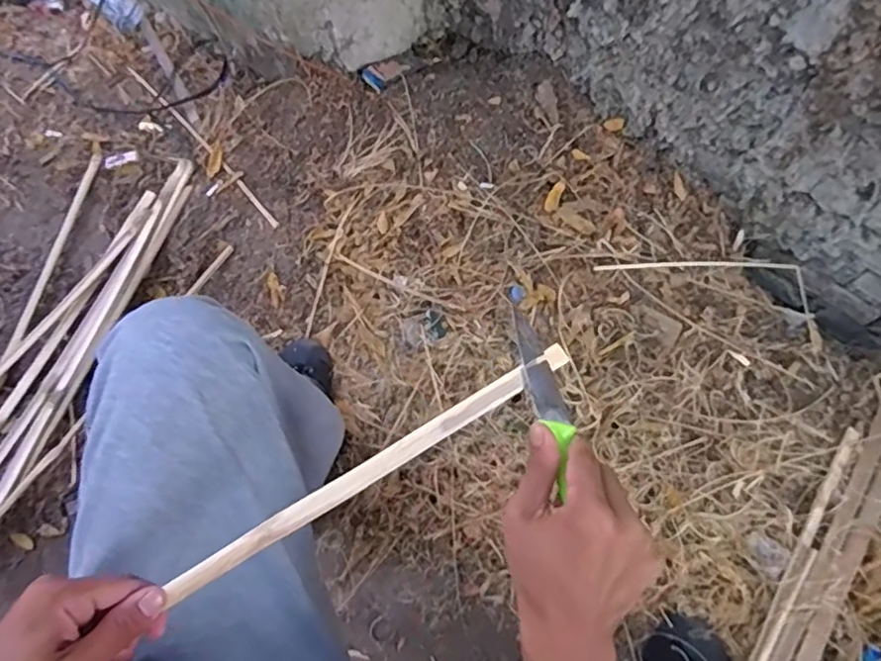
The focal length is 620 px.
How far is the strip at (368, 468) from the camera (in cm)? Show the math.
Opposite edges: (166, 596), (565, 350)
True span ~ 30.8 cm
Span in pixels = sqrt((565 - 166)**2 + (596 - 350)**2) = 469 px
Distance from the camera = focal length * true span / span in pixels = 620 * 30.8 / 469 = 40.7 cm
